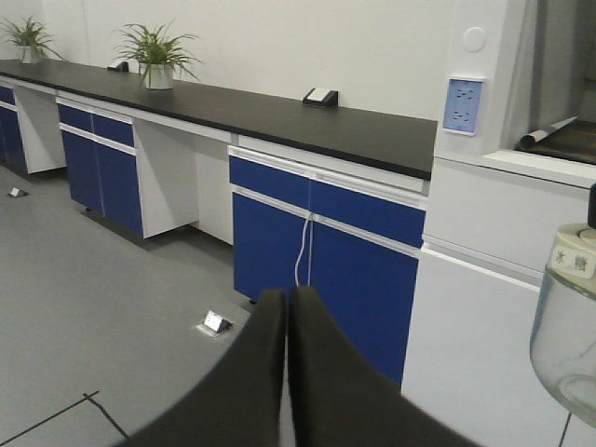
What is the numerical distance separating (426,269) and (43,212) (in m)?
2.43

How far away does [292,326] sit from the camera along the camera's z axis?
0.10m

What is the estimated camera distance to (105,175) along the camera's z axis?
238.7cm

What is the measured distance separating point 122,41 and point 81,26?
55.4cm

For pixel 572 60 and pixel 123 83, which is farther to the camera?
pixel 123 83

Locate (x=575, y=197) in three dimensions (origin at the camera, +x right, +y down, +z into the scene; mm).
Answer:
(497, -9, 798)

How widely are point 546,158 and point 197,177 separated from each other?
1839 mm

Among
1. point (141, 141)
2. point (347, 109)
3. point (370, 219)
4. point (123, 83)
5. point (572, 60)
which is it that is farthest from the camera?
point (123, 83)

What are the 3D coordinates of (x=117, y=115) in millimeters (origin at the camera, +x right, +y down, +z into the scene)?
(-789, -411, 2153)

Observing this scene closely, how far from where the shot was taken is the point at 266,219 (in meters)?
1.62

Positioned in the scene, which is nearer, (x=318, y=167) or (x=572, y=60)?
(x=572, y=60)

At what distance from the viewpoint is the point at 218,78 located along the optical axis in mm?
2457

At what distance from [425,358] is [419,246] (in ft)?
0.93

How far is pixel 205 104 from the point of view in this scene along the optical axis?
1.97 m

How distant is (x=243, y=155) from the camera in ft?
5.28

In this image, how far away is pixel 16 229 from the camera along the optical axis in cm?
250.7

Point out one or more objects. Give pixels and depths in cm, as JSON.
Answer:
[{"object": "jar", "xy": [568, 327], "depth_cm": 24.0}]

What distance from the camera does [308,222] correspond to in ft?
4.88
